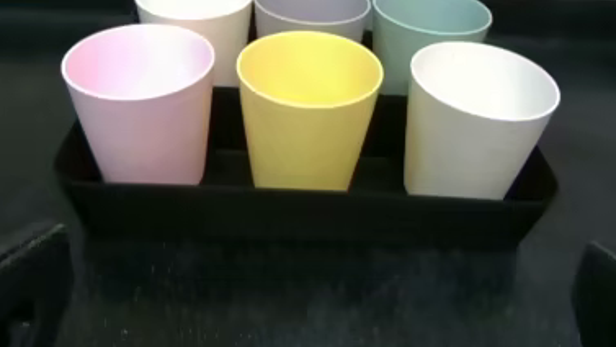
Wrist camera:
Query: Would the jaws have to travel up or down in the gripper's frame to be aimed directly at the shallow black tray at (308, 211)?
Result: down
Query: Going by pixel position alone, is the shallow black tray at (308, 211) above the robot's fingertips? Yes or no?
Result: yes
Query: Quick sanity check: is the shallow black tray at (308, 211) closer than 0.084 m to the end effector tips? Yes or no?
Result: no
